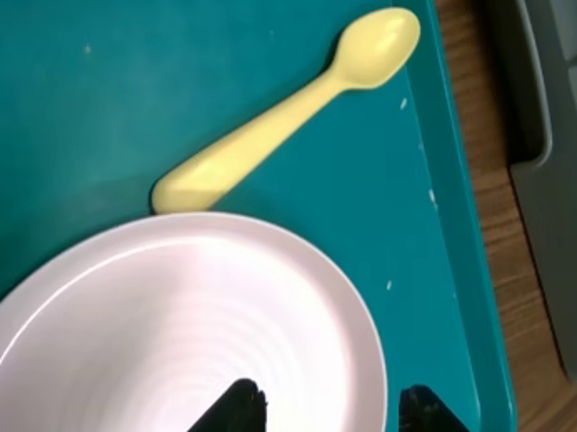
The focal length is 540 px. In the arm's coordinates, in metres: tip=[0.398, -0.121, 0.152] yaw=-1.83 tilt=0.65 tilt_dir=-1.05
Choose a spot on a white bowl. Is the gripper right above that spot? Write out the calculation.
White bowl: pixel (192, 302)
Going straight down, the gripper lands at: (160, 287)
Gap right in the image ~ 0.013 m
Gap up in the image ~ -0.008 m
Image right, in the arm's axes = (cos(yaw), sin(yaw)) = (cos(-1.83), sin(-1.83)) = (-0.256, -0.967)
Image up, in the arm's axes = (-sin(yaw), cos(yaw)) = (0.967, -0.256)
Move = gap right * image right + gap up * image up = 0.013 * (-0.256, -0.967) + (-0.008) * (0.967, -0.256) = (-0.011, -0.011) m
New position = tip + move = (0.398, -0.121) + (-0.011, -0.011) = (0.387, -0.132) m
Length of the move = sqrt((-0.011)**2 + (-0.011)**2) = 0.016 m
Lined up (within 0.02 m)? 0.016 < 0.02, so yes
